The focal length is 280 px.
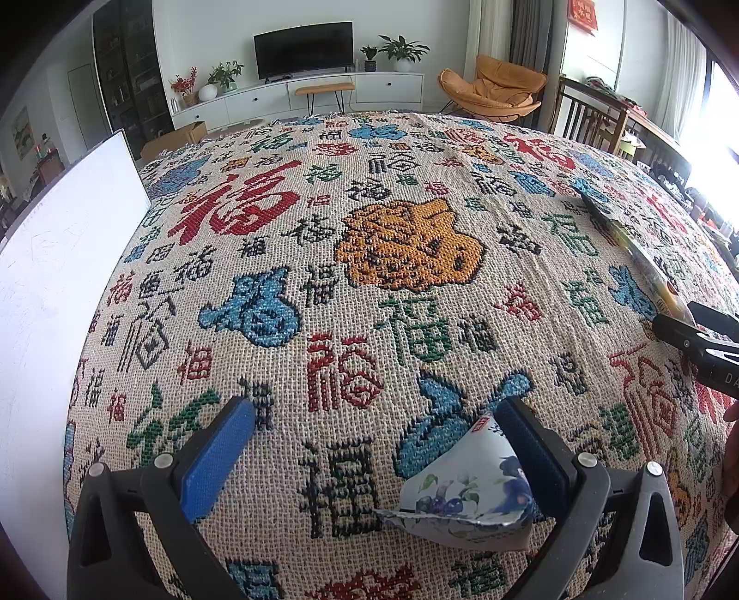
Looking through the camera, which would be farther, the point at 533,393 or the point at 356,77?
the point at 356,77

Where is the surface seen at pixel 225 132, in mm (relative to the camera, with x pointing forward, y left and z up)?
(1854, 1302, 1631)

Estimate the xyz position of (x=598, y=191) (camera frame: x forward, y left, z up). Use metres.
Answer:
(0.251, -0.287, 0.161)

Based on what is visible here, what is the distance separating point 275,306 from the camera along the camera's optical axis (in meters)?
0.144

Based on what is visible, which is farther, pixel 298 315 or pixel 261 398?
pixel 298 315

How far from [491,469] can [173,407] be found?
0.142m

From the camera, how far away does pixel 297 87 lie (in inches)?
70.28

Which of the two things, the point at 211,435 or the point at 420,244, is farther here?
the point at 420,244

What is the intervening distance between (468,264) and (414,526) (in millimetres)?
139

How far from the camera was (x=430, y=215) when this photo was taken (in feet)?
0.625

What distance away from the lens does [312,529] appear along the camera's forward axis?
3.26 inches

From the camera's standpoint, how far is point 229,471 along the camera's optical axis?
0.079 meters

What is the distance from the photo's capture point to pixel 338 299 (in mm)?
146

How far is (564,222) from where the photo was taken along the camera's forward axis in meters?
0.197

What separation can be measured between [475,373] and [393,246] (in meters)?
0.091

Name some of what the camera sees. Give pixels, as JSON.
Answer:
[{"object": "white box", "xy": [51, 286]}]

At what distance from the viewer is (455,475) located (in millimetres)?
91

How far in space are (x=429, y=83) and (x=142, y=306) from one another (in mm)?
2785
